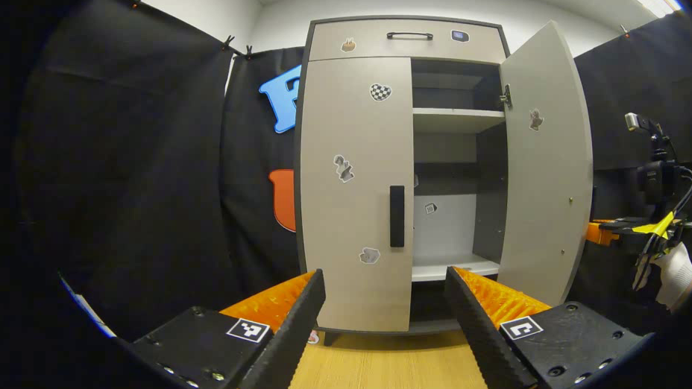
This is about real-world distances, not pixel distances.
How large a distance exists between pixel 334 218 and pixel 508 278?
1.446 feet

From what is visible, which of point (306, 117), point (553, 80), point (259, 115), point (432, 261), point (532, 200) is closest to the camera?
point (553, 80)

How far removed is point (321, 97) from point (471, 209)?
61.5cm

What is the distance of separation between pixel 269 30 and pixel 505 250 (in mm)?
1878

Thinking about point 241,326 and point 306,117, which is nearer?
point 241,326

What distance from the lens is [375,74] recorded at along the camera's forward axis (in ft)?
1.526

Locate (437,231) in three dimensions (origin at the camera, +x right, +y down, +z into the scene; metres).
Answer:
(0.302, 0.148, 0.754)

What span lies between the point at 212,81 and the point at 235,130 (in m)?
0.282

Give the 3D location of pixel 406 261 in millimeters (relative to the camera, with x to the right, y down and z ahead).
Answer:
(129, 174, 509)

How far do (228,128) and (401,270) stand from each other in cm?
97.5

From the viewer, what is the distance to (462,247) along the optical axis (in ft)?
2.450

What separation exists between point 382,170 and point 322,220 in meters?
0.181

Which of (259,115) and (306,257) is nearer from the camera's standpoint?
(306,257)

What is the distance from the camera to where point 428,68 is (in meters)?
0.494

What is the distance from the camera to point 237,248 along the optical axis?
1.044m

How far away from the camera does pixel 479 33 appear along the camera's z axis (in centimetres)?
40.5

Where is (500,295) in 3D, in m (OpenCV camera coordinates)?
(0.078, 0.065, 0.097)

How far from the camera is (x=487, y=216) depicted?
2.008 feet

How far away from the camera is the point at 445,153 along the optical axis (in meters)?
0.712

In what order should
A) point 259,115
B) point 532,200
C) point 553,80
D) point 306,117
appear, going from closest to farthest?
1. point 553,80
2. point 532,200
3. point 306,117
4. point 259,115

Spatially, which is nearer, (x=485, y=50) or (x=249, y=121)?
(x=485, y=50)

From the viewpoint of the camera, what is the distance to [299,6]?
3.828ft

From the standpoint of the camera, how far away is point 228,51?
0.854 m
